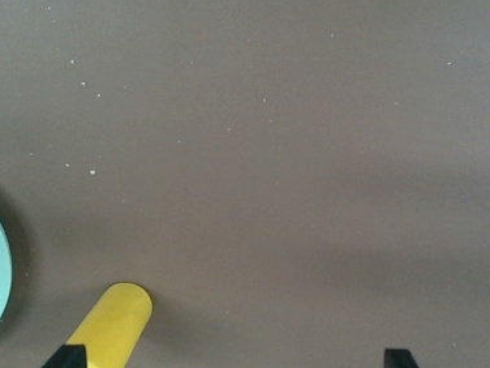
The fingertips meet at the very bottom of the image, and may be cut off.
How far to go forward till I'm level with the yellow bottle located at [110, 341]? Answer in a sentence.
The along-axis distance from the fingertips to the yellow bottle located at [110, 341] works out to 0.204 meters.
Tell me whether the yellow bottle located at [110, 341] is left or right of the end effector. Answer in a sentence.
With respect to the fingers, the yellow bottle located at [110, 341] is located on the left.
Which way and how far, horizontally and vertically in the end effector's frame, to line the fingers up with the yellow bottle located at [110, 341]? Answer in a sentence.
The in-plane displacement from the gripper axis to the yellow bottle located at [110, 341] amounts to 0.109 meters to the left and 0.088 meters down.
